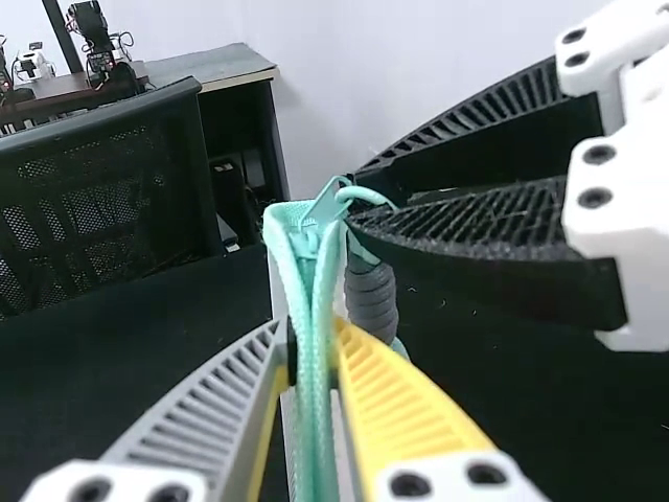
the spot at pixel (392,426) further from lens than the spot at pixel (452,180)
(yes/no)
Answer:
no
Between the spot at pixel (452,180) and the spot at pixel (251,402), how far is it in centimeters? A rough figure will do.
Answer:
10
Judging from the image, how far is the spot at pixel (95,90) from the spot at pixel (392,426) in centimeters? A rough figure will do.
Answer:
143
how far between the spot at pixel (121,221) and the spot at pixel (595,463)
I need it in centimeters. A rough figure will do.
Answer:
63
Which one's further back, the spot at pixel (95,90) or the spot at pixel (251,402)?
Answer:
spot at pixel (95,90)
